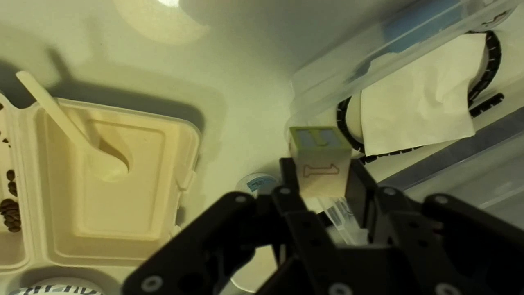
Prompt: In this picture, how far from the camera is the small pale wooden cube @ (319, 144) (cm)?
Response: It's about 15.8 cm away.

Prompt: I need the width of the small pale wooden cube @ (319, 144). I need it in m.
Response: My estimate is 0.029 m.

